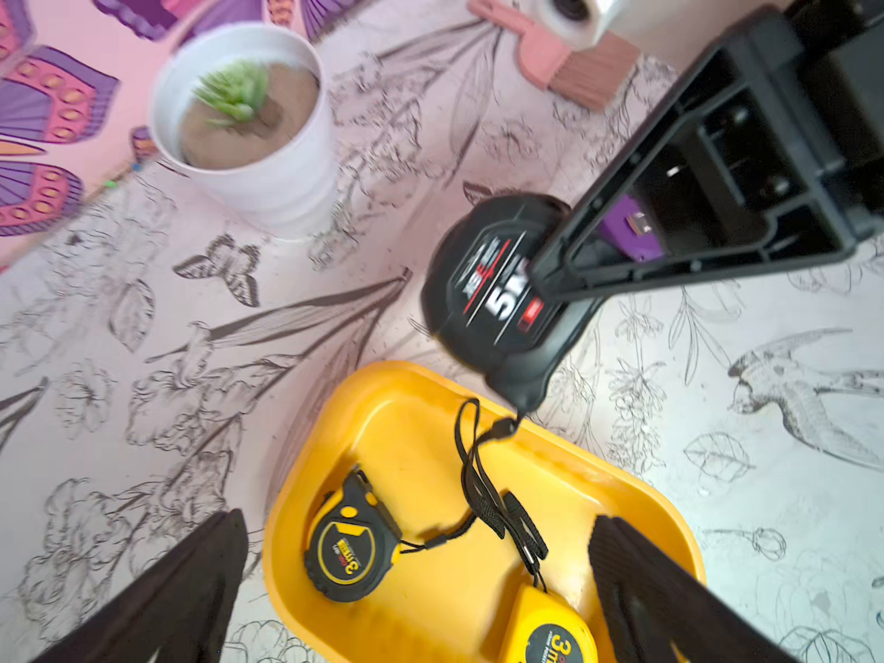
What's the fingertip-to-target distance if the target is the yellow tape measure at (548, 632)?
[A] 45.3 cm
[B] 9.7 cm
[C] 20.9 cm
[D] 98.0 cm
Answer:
C
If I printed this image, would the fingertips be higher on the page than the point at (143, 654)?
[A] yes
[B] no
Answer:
A
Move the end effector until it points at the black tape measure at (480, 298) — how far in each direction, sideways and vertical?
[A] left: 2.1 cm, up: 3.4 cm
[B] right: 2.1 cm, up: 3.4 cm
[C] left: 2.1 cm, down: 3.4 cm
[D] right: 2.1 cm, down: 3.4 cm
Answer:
B
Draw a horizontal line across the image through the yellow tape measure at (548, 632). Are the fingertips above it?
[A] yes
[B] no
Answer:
A
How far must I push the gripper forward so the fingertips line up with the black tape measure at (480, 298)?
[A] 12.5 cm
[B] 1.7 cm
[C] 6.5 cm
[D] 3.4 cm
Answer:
C
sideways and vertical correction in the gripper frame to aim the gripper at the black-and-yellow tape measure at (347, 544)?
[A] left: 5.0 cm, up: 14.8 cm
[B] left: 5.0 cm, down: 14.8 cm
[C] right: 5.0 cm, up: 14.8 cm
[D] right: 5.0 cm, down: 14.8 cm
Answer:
B
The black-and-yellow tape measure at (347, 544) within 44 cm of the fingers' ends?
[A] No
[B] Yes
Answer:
B
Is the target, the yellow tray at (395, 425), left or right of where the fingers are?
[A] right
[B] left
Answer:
B
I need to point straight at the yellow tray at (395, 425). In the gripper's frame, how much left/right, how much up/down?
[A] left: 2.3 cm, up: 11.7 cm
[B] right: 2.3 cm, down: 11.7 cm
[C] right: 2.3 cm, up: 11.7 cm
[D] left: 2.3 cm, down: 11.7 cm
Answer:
D
